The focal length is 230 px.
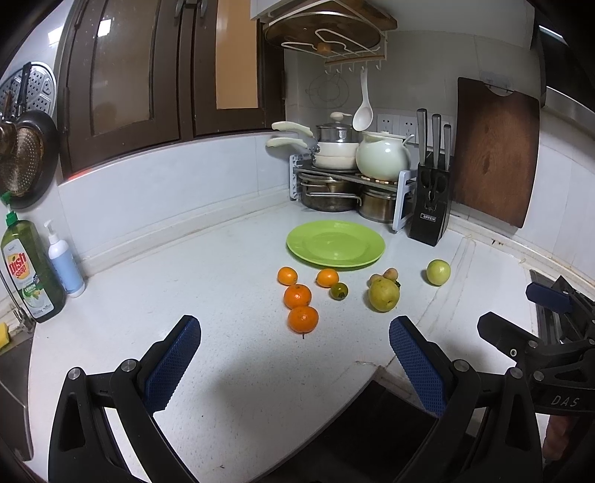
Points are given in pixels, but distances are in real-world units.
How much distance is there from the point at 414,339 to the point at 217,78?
0.795m

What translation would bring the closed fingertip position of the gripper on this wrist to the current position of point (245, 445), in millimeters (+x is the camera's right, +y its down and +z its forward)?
(-50, 164, 38)

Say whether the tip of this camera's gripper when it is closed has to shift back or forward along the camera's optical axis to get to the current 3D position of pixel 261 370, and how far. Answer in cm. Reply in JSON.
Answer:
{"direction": "forward", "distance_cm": 12.5}

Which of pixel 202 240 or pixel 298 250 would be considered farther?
pixel 202 240

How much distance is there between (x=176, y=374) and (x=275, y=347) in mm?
226

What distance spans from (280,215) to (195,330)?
2.045ft

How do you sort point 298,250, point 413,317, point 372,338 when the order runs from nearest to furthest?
point 372,338 → point 413,317 → point 298,250

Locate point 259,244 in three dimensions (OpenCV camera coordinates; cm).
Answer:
(-8.5, -1.7, 53.8)

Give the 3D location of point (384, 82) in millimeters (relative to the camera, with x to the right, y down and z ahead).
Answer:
(301, -571, 571)

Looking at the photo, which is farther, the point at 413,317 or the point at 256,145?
the point at 256,145

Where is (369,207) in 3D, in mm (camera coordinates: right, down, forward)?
(221, -134, 648)

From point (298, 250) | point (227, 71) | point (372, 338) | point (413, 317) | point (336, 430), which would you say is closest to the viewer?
point (336, 430)

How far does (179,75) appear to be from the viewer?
44.5 cm

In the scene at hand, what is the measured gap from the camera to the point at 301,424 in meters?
0.193

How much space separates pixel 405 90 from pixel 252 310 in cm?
77.1

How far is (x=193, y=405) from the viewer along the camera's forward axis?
0.204 metres

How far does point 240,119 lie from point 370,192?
0.479 meters

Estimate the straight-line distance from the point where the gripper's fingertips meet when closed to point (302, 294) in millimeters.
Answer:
210

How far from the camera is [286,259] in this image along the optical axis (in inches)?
18.90

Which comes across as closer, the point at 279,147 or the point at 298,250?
the point at 298,250

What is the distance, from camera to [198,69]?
473mm

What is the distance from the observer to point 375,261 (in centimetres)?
46.8

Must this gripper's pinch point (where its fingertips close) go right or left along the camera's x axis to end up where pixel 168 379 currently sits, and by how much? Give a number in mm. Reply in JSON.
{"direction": "left", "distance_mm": 49}

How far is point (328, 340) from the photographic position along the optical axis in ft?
0.971

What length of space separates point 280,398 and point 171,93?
740 mm

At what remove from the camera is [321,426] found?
19.0cm

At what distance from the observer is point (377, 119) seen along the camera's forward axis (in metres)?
0.661
